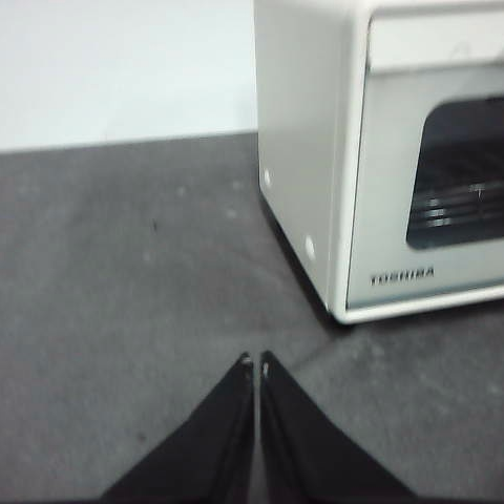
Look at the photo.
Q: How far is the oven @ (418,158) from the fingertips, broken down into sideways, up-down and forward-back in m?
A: Right 0.082 metres, up 0.032 metres, forward 0.131 metres
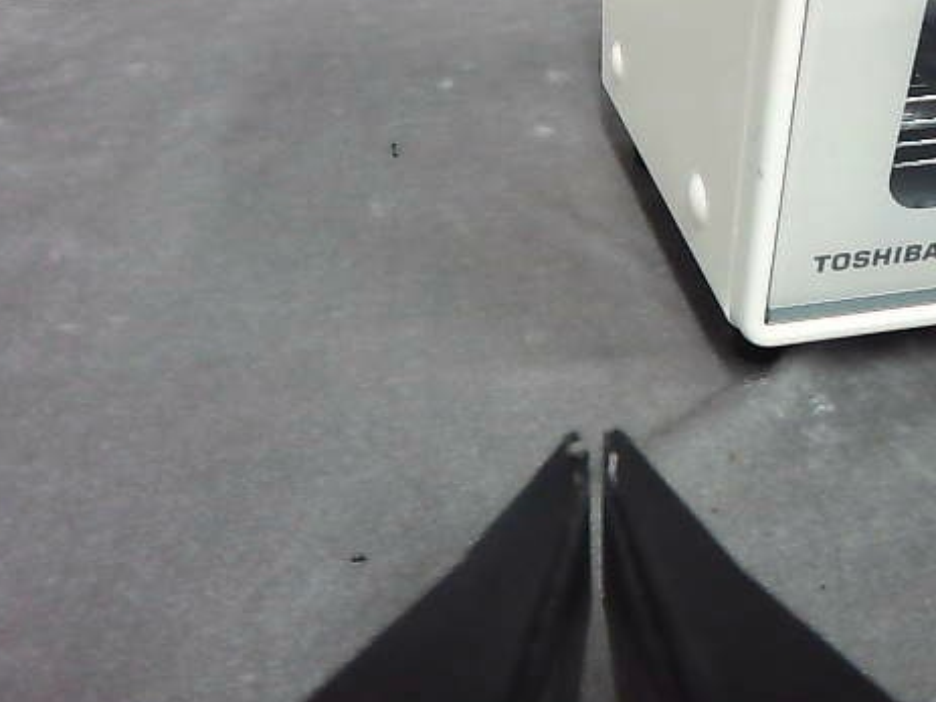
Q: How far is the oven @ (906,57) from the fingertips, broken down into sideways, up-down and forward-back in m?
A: Right 0.082 metres, up 0.032 metres, forward 0.130 metres
